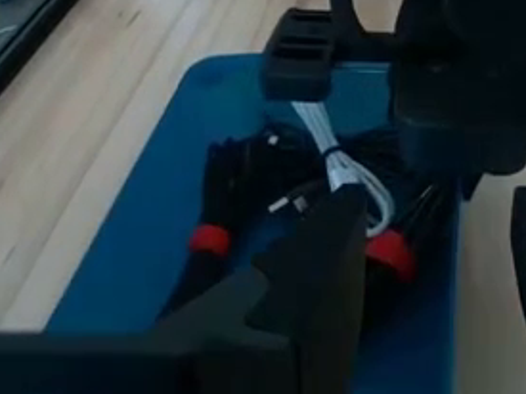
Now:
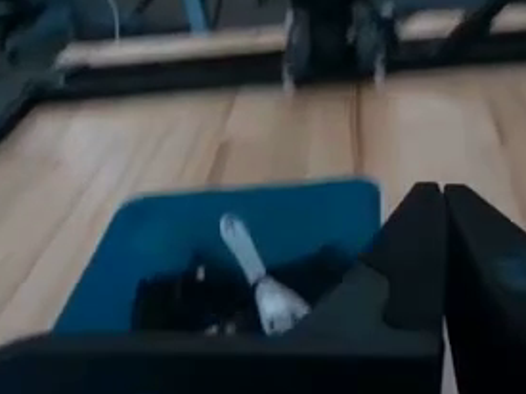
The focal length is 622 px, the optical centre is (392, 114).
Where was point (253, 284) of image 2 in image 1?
[324, 153]
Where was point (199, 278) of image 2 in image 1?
[272, 142]
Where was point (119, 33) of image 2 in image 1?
out of view
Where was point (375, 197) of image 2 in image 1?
hidden
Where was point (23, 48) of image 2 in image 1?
out of view
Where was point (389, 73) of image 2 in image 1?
out of view
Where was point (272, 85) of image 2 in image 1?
out of view
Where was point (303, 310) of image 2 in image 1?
[385, 185]
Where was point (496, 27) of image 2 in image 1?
out of view
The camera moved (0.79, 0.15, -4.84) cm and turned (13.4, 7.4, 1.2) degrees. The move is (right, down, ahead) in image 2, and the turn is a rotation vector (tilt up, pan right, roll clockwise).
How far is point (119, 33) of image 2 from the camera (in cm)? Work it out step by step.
In image 1: out of view, so can't triangulate
Depth by eye ≈ 327.9 cm
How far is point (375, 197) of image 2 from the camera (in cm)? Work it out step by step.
In image 1: hidden, so can't triangulate
Depth by eye ≈ 43.1 cm
